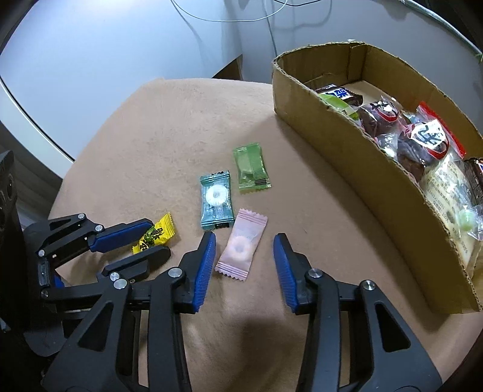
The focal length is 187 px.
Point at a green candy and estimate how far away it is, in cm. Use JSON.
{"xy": [251, 170], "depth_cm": 14.9}
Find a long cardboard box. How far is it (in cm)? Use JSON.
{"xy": [346, 163], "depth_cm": 11.2}
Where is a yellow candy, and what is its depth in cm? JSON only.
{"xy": [164, 228], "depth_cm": 13.5}
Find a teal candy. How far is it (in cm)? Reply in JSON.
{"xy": [216, 200], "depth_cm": 14.0}
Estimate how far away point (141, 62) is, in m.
0.275
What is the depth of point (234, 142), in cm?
16.9
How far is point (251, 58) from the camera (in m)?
0.550
